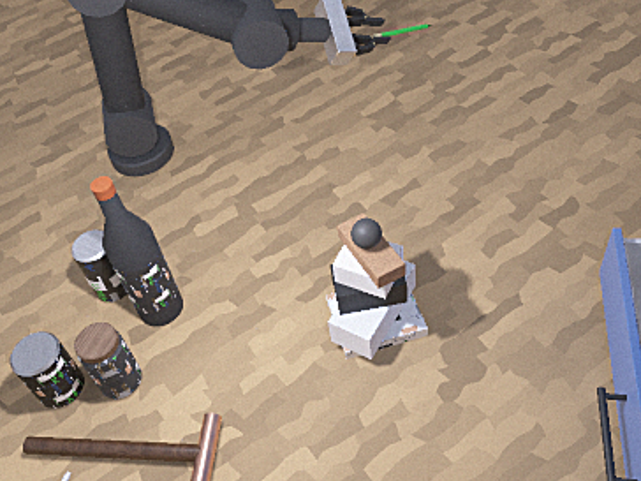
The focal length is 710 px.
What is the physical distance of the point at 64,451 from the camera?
1023 millimetres

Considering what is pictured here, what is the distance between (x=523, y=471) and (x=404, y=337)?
9.82 inches

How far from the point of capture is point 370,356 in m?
1.055

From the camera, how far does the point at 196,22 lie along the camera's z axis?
1.184m

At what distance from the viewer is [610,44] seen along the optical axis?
149.9 centimetres

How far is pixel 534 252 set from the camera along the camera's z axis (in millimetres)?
1180

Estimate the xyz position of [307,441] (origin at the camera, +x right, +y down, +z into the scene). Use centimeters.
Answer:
(-1.9, 28.4, 101.7)

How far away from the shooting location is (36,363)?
1.015 meters

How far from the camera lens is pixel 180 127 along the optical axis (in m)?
1.480

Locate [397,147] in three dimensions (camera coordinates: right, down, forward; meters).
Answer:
(0.149, -0.182, 1.373)

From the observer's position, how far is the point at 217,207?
132.3 centimetres

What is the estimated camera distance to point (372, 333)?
102.5 centimetres

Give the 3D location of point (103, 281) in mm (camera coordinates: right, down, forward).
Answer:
(-357, 66, 1158)
